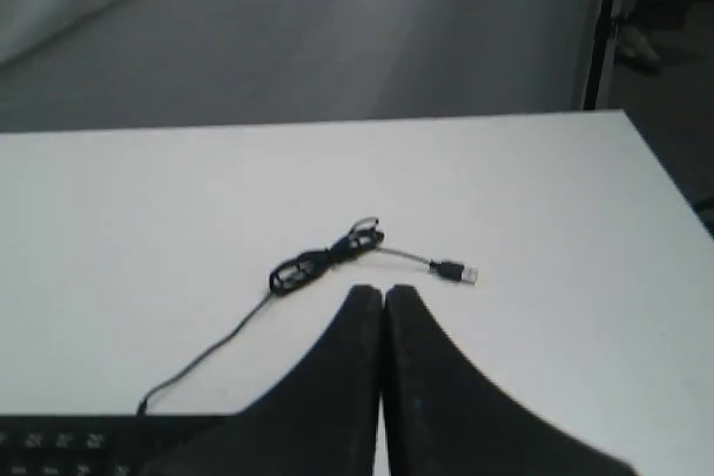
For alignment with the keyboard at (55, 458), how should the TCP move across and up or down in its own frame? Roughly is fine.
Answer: 18 cm left and 18 cm down
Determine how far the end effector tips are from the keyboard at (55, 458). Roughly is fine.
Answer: approx. 31 cm
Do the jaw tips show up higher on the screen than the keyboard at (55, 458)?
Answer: yes
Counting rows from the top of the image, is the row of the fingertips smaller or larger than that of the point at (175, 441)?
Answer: smaller
